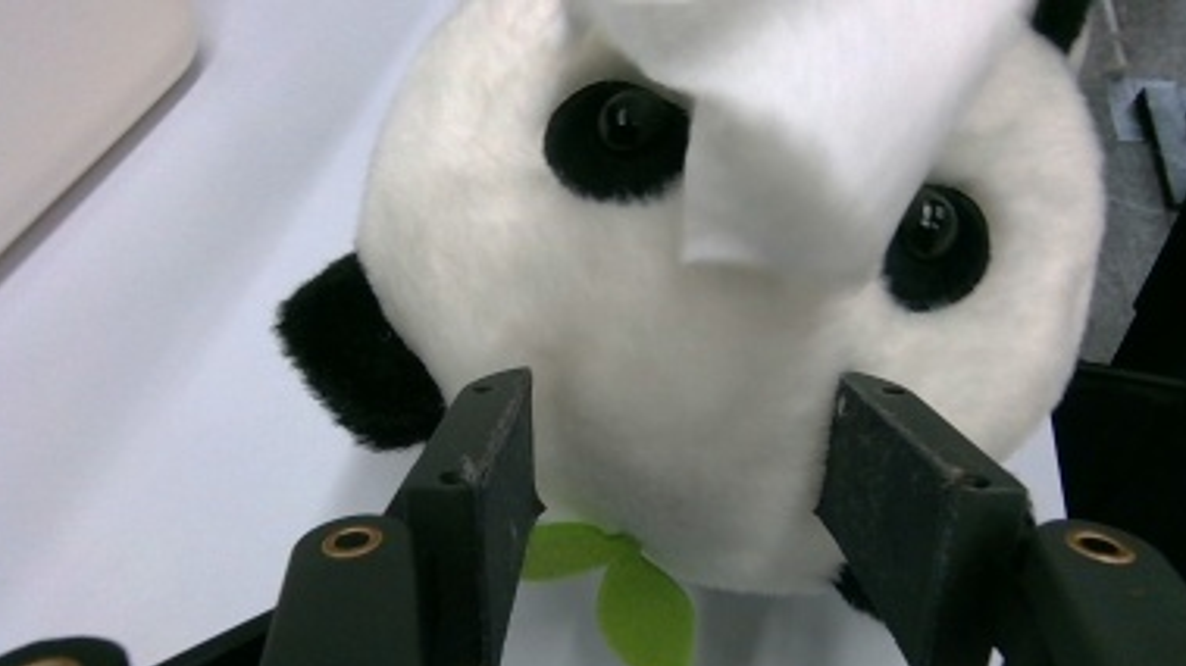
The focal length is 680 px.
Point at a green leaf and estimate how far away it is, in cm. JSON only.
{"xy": [646, 608], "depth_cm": 13.5}
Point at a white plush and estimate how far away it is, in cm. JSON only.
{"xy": [686, 354], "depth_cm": 10.8}
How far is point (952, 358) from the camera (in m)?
0.108
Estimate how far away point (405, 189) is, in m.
0.115
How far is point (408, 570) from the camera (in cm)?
6.1
